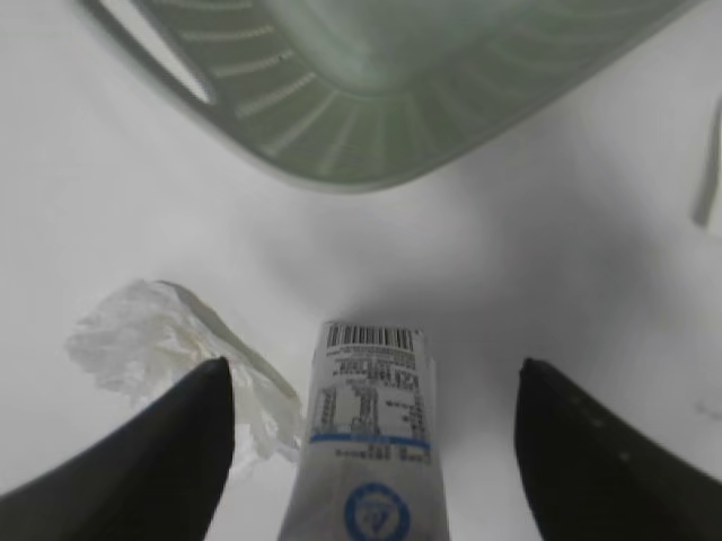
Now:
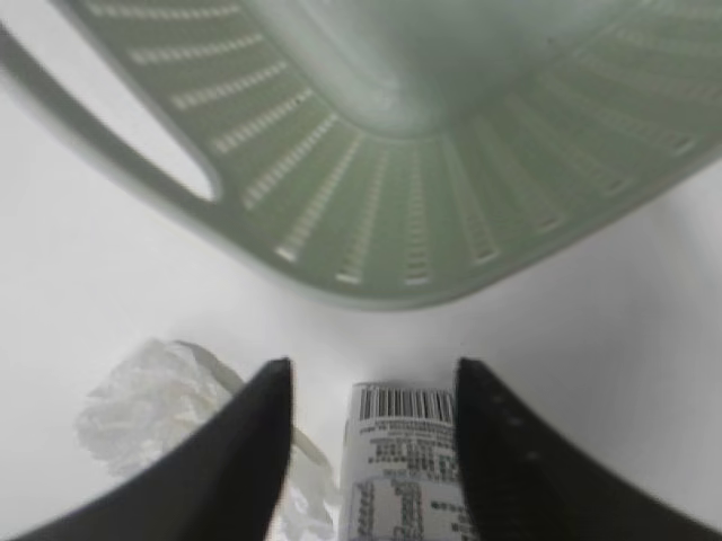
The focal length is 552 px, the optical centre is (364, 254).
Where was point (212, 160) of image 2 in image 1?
[210, 78]
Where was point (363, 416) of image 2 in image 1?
[330, 344]
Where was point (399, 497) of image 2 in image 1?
[359, 397]
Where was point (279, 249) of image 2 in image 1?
[264, 148]
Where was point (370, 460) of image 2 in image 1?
[334, 373]
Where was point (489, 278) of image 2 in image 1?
[430, 169]
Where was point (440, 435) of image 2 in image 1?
[398, 357]
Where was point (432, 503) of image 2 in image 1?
[387, 402]
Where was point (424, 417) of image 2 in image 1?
[384, 344]
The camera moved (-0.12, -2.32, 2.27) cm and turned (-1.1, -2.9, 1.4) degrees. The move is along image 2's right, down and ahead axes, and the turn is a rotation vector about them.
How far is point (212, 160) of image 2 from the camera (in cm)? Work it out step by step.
Match in image 1: (210, 78)
Lens distortion: small
With the camera's turn undone = (210, 78) rotated by (1.1, 2.9, -1.4) degrees = (235, 72)
Parallax in y = 72 - 160 = -88 px
Pixels from centre = 72 - 254 = -182 px
Depth = (focal length × move down - pixels from centre × move ahead) / parallax = (552 × (-2.32) - (-182) × 2.27) / (-88) = (-1280.64 - (-413.14)) / (-88) = -867.5 / (-88) = 9.9 cm
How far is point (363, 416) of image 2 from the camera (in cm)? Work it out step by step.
Match in image 1: (330, 344)
Lens distortion: small
With the camera's turn undone = (330, 344) rotated by (1.1, 2.9, -1.4) degrees = (360, 333)
Parallax in y = 333 - 416 = -83 px
Pixels from centre = 333 - 254 = 79 px
Depth = (focal length × move down - pixels from centre × move ahead) / parallax = (552 × (-2.32) - 79 × 2.27) / (-83) = (-1280.64 - 179.33) / (-83) = -1459.97 / (-83) = 17.6 cm
